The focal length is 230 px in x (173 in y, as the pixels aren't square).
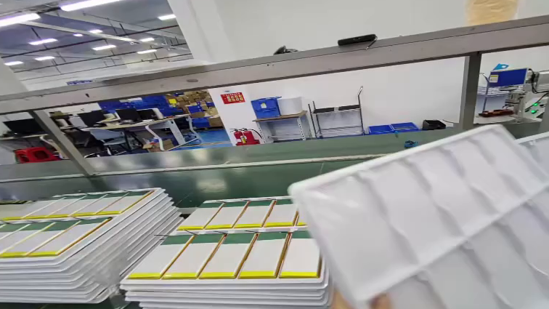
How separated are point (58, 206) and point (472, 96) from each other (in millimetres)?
1493

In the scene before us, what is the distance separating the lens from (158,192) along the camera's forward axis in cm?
77.5

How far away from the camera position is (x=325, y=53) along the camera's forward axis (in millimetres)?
496

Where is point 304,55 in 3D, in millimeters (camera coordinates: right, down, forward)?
(70, -292, 513)

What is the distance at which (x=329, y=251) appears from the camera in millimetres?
191

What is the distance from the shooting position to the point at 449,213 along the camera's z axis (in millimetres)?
217

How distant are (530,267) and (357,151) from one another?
59.99 inches

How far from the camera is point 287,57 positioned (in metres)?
0.53

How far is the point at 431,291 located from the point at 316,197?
162mm

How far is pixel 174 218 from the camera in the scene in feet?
2.61

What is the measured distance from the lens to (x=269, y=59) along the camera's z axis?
0.54 metres

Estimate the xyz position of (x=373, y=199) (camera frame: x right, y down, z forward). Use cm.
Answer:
(9.9, 6.0, 21.1)

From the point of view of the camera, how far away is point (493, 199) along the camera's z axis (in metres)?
0.23

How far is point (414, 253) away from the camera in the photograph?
0.631 ft

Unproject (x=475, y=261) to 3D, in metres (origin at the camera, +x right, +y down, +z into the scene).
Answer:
(0.209, 0.150, 0.196)
